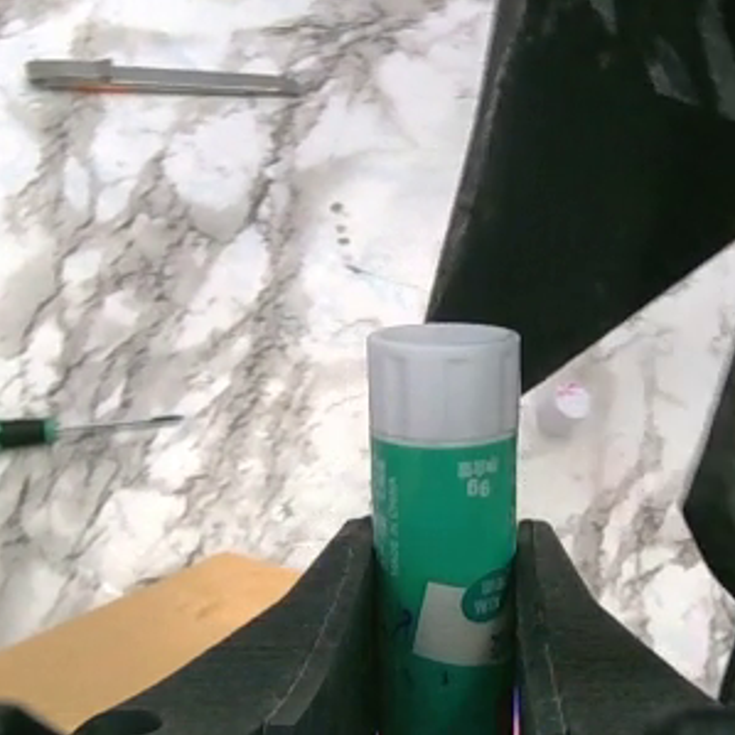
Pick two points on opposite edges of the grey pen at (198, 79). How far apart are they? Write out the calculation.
Actual span ≈ 13.2 cm
Edge pixels: (25, 75), (298, 82)
Span in pixels = √((298 − 25)² + (82 − 75)²) = 273 px
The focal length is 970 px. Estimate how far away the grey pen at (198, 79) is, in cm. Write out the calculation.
Distance = focal length × actual span ÷ span in pixels = 970 × 13.2 ÷ 273 = 46.9 cm
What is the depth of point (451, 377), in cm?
11.6
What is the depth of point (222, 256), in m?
0.45
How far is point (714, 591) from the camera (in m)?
0.47
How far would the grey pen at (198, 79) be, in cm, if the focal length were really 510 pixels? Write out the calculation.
Distance = focal length × actual span ÷ span in pixels = 510 × 13.2 ÷ 273 = 24.7 cm
